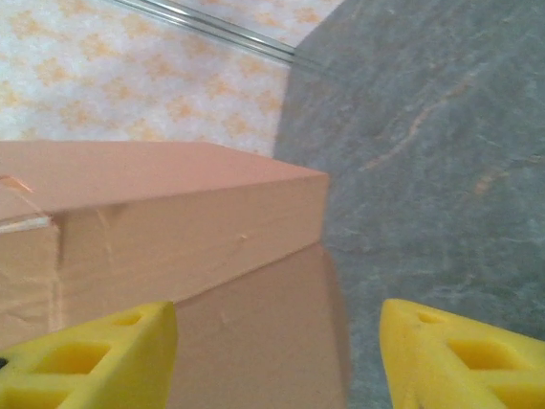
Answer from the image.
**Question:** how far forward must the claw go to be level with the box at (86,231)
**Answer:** Roughly 2.3 cm ahead of the tips.

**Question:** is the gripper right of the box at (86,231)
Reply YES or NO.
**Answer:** YES

